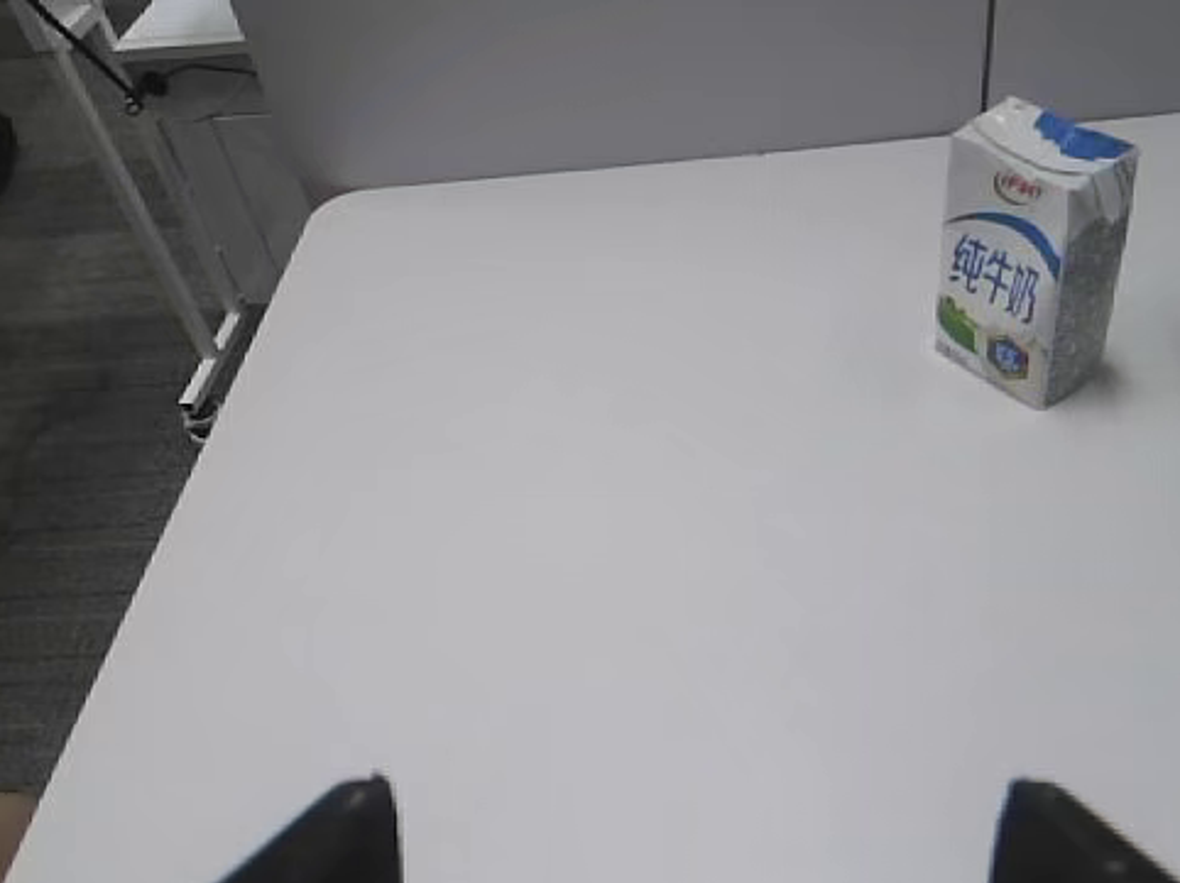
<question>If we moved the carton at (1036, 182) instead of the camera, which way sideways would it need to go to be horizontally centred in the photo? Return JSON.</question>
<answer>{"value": "left"}</answer>
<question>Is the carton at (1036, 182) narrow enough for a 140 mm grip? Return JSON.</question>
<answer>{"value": true}</answer>
